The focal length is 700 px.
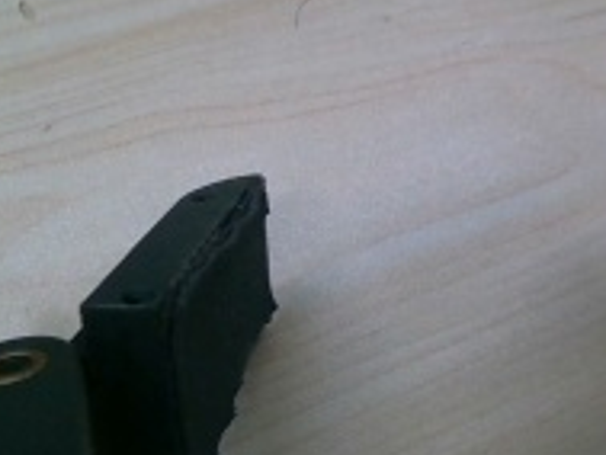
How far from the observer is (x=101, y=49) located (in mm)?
139

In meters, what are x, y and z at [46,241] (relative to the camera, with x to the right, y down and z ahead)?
(-0.041, 0.002, 0.122)

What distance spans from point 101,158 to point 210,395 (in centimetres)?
6.5

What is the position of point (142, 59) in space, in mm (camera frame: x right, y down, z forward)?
(-29, -32, 137)

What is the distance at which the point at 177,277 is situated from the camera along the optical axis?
0.236 ft

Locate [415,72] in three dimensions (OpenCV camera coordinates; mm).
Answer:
(21, -29, 129)

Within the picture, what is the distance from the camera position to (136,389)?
0.069 metres

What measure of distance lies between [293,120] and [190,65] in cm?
2.4

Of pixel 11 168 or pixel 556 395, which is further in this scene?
pixel 11 168

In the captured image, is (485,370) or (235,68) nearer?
(485,370)

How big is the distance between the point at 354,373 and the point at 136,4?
86mm

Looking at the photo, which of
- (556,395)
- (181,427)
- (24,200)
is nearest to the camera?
(181,427)

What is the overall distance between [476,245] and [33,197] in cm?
7.5

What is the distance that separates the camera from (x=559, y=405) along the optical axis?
0.100m

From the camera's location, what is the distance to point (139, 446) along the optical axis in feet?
0.232

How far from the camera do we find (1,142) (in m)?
0.131

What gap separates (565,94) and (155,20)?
0.264 ft

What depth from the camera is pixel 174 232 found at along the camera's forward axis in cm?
8.1

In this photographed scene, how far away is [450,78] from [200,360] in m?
0.078

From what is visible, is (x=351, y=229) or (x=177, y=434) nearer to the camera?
(x=177, y=434)

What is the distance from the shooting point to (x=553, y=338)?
10.4 cm

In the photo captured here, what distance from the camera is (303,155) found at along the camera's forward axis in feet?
0.406

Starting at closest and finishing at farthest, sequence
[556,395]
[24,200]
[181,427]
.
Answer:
[181,427], [556,395], [24,200]
